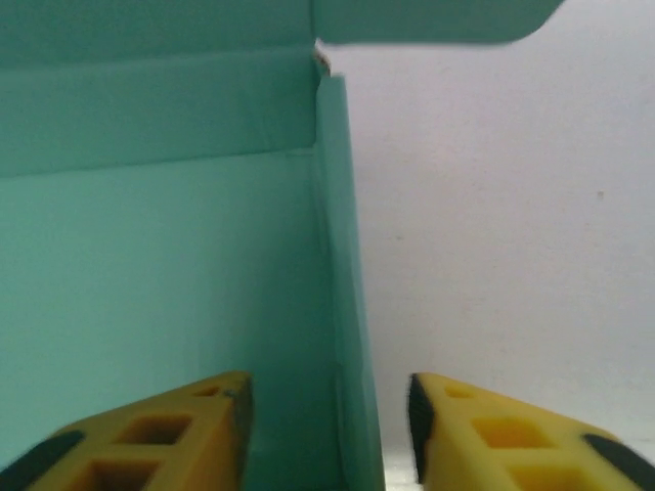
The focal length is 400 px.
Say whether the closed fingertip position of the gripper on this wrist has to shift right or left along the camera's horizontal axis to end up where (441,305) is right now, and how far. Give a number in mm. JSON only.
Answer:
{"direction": "right", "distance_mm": 32}

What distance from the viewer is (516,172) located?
0.12m

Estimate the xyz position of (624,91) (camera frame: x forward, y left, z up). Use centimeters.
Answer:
(12.4, -9.3, 4.8)

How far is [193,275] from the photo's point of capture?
114 millimetres

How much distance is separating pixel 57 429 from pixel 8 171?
7.5cm

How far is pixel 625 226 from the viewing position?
0.398 feet

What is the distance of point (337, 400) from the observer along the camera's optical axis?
4.38 inches

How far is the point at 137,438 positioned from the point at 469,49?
5.30 inches

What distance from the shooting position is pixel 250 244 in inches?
4.55

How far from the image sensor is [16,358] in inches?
4.55

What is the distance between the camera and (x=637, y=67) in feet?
0.41

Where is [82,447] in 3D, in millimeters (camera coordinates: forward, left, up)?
(61, 38, -31)

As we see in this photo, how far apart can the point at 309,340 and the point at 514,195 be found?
7.5cm

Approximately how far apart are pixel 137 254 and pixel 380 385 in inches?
3.15

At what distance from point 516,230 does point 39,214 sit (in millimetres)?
141

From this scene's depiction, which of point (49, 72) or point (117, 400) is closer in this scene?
point (49, 72)

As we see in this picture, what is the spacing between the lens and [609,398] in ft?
0.39

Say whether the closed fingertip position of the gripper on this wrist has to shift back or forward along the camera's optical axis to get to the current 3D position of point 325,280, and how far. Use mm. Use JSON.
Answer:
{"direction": "forward", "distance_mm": 21}

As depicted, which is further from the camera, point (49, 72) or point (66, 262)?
point (66, 262)

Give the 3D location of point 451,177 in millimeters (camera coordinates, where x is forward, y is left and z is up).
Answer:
(122, -37, 21)

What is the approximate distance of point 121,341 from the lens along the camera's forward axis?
0.12m

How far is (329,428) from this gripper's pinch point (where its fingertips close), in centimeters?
2.3

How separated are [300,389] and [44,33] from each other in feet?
0.33

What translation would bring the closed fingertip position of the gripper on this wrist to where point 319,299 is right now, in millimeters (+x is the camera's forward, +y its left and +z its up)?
(21, 4, 20)

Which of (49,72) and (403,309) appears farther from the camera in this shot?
(403,309)
